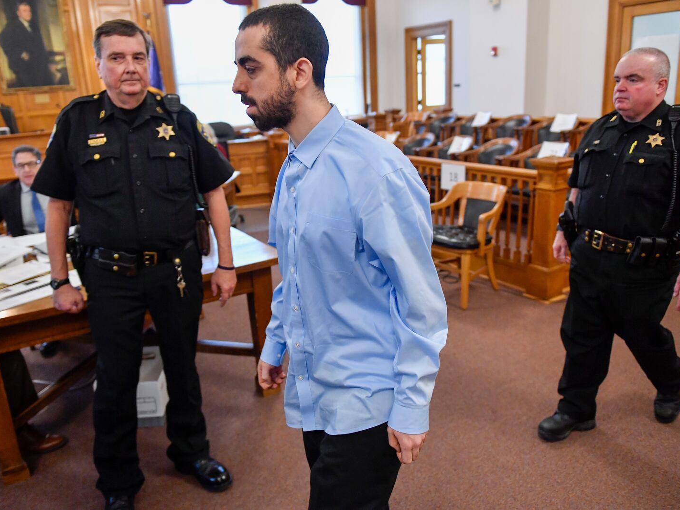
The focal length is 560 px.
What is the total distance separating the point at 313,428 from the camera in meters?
1.15

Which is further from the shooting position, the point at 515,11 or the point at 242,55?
the point at 515,11

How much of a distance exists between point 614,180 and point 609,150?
4.6 inches

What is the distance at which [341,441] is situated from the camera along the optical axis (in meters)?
1.08

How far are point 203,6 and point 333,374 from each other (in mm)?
10524

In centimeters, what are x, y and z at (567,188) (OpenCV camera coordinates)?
(151, -44, 368)

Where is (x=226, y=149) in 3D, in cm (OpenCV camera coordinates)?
(-151, -141, 745)

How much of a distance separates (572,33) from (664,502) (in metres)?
8.08

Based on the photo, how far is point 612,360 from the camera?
296 centimetres

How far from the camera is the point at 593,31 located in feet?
26.6

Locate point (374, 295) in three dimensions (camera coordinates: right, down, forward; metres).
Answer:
(0.07, 0.08, 1.07)

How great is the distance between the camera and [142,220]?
1.82m

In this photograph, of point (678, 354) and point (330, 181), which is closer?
point (330, 181)

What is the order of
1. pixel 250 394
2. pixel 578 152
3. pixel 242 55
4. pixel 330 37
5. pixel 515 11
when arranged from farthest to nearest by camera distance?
1. pixel 330 37
2. pixel 515 11
3. pixel 250 394
4. pixel 578 152
5. pixel 242 55

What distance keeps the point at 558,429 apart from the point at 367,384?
1578 millimetres

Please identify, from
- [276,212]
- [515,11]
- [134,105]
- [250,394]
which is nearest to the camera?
[276,212]

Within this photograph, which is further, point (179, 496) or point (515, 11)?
point (515, 11)

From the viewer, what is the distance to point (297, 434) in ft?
8.15

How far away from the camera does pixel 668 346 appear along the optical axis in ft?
7.01

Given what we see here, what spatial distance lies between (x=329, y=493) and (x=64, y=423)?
209 centimetres

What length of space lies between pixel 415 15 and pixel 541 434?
10.6 metres

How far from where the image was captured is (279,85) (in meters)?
1.01

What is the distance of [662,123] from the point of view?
1956 mm
